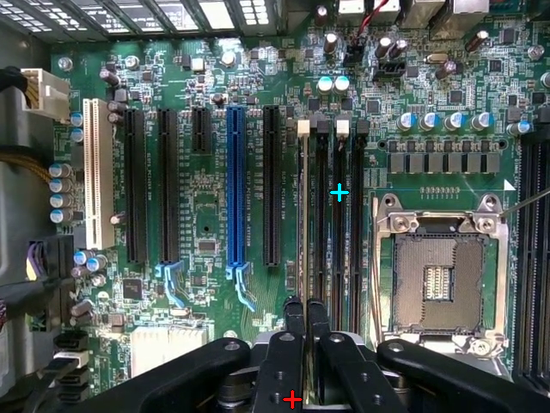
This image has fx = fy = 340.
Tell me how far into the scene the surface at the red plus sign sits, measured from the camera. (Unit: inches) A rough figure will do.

3

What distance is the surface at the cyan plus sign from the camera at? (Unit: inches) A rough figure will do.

8

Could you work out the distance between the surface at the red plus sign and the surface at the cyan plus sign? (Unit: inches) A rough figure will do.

5

